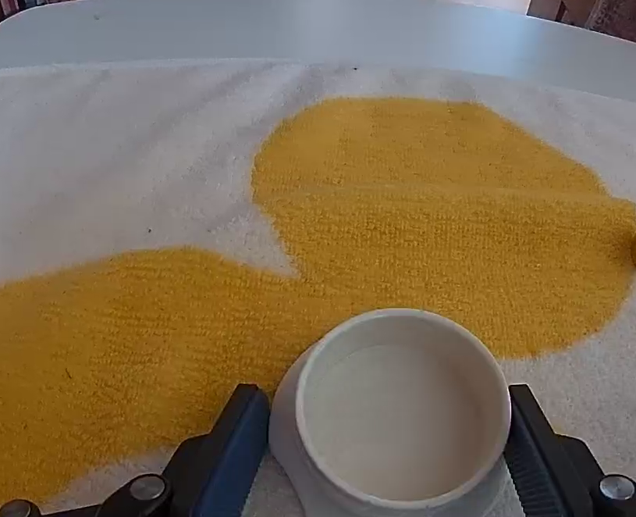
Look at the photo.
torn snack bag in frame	NO
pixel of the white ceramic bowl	(403, 422)
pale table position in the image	(298, 32)
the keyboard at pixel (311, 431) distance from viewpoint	Not in frame
